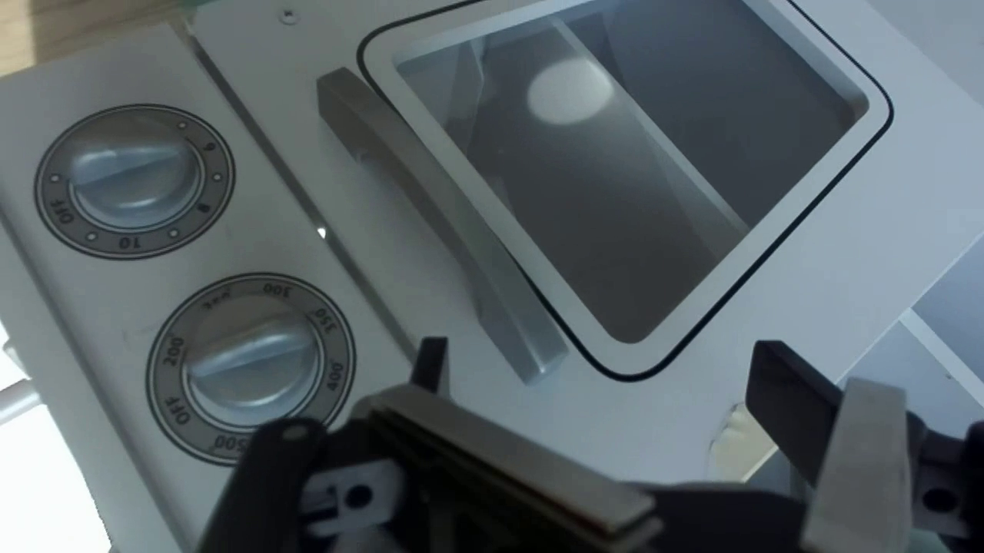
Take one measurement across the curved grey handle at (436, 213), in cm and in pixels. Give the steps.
Real size ≈ 12.4 cm
Endpoints: (330, 73), (554, 367)
Size in the image = √((554 − 330)² + (367 − 73)²) = 370 px
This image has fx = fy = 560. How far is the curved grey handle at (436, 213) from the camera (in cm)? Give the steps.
Depth = focal length × real size / size in the image = 560 × 12.4 / 370 = 18.8 cm
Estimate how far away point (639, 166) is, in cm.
23.7
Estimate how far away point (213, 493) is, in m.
0.155
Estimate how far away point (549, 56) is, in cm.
25.3
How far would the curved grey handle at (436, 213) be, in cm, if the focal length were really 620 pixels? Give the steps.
Depth = focal length × real size / size in the image = 620 × 12.4 / 370 = 20.8 cm
